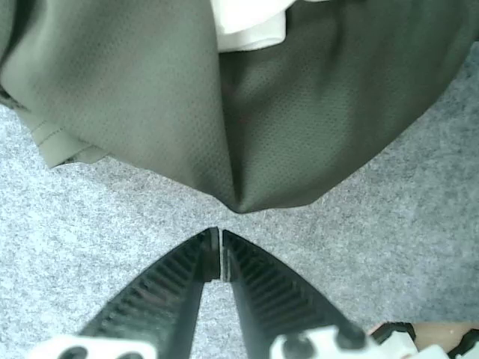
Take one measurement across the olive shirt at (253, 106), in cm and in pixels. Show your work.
Real span ~ 13.7 cm
Opposite edges: (22, 106), (429, 106)
Span in pixels = 429 - 22 = 407 px
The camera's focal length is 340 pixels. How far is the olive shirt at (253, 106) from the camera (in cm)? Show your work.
Distance from the camera = focal length * real span / span in pixels = 340 * 13.7 / 407 = 11.4 cm
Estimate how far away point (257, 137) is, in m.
0.116
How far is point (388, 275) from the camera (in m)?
0.208
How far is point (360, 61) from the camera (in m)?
0.115
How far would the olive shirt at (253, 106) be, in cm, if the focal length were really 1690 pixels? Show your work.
Distance from the camera = focal length * real span / span in pixels = 1690 * 13.7 / 407 = 56.9 cm
